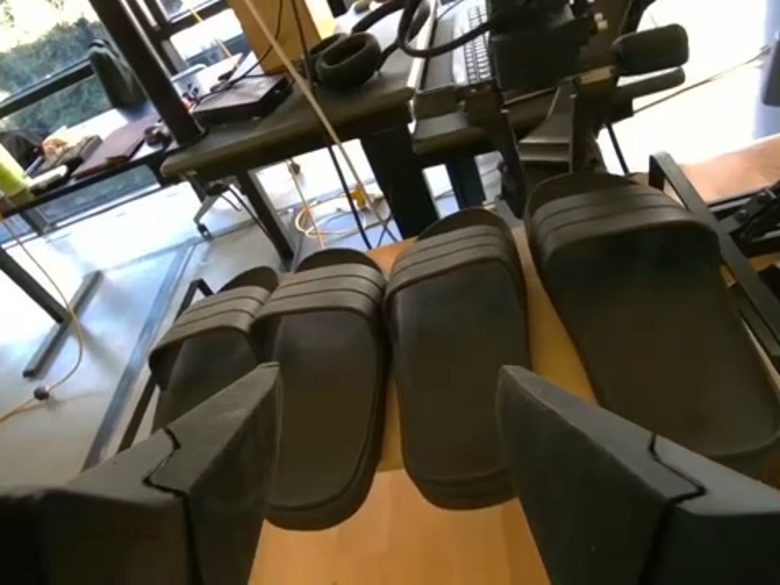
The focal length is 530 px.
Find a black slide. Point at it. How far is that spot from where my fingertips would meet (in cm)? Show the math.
Where the fingertips would meet: pixel (393, 388), depth ≈ 11.0 cm
Black slide: pixel (625, 251), depth ≈ 30.5 cm
Forward = object depth - fingertip depth = 30.5 - 11.0 = 19.5 cm
Right of the fingertips ≈ 15.3 cm
Down from the fingertips ≈ -4.5 cm
Distance = √(forward² + right² + down²) = √(19.5² + 15.3² + (-4.5)²) = 25.2 cm
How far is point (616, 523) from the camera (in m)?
0.067
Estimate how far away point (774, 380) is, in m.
0.244
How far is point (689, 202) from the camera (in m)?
0.323
